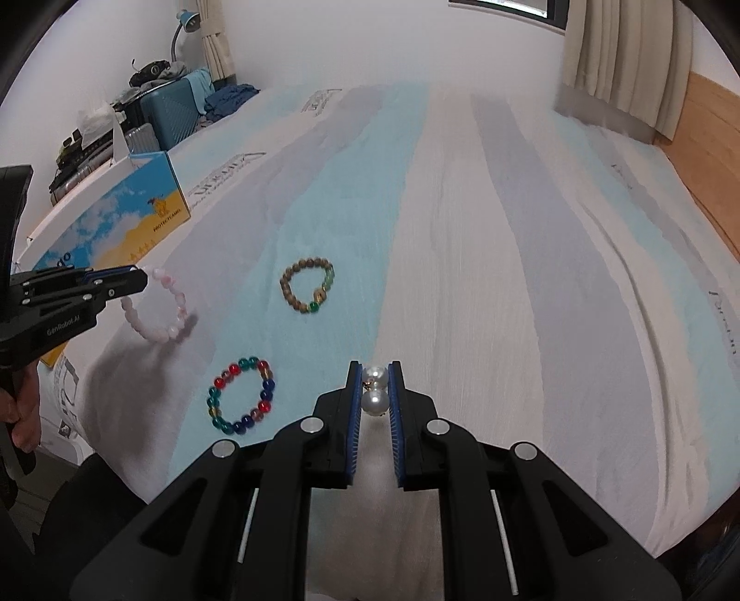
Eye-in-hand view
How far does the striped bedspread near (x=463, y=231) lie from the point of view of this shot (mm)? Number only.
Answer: 325
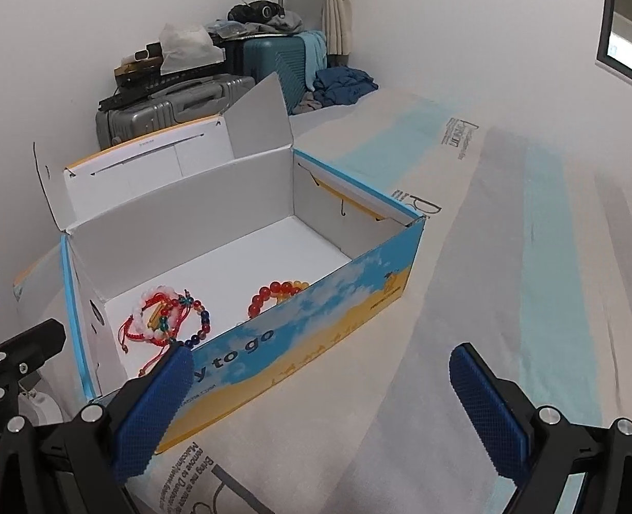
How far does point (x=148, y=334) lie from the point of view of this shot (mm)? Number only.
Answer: 323
